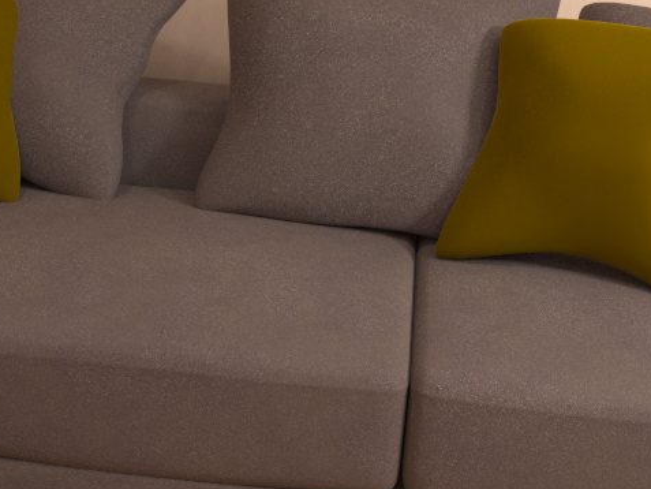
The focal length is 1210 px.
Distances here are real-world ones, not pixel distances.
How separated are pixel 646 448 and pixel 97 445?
3.02ft

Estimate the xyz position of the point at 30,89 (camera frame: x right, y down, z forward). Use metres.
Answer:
(-0.68, -0.36, 2.78)

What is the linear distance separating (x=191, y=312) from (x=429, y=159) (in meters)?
0.73

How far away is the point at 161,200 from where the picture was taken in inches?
111

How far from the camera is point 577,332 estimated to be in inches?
85.7

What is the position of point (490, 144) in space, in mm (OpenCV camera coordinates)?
(348, -212, 2566)

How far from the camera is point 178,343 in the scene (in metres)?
2.04

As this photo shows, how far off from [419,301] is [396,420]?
365mm

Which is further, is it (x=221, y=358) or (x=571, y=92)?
(x=571, y=92)

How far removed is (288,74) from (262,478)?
983 millimetres

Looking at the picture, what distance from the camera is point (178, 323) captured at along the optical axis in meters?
2.10

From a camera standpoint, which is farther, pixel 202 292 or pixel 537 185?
pixel 537 185

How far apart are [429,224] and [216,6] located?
1.03 metres

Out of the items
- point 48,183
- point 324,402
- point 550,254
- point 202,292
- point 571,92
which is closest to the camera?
point 324,402

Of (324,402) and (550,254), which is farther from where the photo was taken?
(550,254)

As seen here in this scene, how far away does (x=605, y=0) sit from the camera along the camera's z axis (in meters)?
3.20

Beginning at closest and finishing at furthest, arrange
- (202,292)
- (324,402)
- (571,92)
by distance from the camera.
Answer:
1. (324,402)
2. (202,292)
3. (571,92)

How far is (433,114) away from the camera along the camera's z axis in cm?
260

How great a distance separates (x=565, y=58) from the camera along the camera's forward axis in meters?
2.48

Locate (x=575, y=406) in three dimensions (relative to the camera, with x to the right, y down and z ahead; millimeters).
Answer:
(407, 263, 1989)

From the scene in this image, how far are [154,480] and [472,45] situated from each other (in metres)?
1.19

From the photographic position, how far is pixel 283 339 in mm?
2076

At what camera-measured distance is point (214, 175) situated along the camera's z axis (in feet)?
8.99
